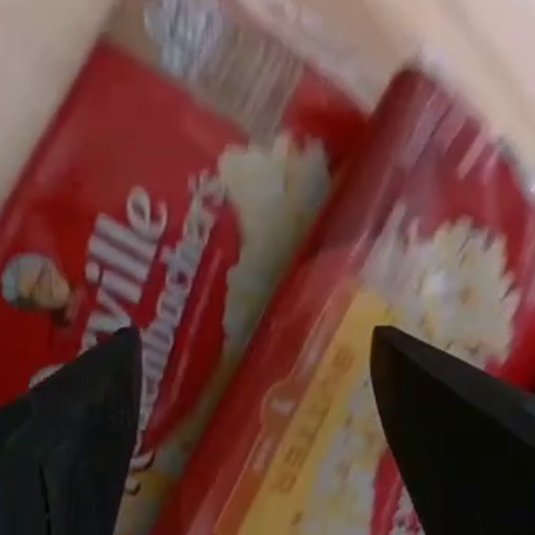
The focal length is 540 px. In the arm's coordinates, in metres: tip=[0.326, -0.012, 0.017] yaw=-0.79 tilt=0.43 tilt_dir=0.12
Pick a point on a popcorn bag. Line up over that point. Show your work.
Popcorn bag: pixel (155, 223)
Where the gripper would land: (239, 332)
Gap right in the picture ≈ -0.020 m
Gap up in the picture ≈ 0.025 m
Picture right, in the arm's axes = (cos(yaw), sin(yaw)) = (cos(-0.79), sin(-0.79)) = (0.704, -0.710)
Picture up, in the arm's axes = (-sin(yaw), cos(yaw)) = (0.710, 0.704)
Move = gap right × picture right + gap up × picture up = -0.020 × (0.704, -0.710) + 0.025 × (0.710, 0.704) = (0.004, 0.032) m
Target = tip + move = (0.326, -0.012) + (0.004, 0.032) = (0.330, 0.020) m
Length of the move = √(0.004² + 0.032²) = 0.032 m
Already lined up (within 0.02 m)? 0.032 ≥ 0.02, so no
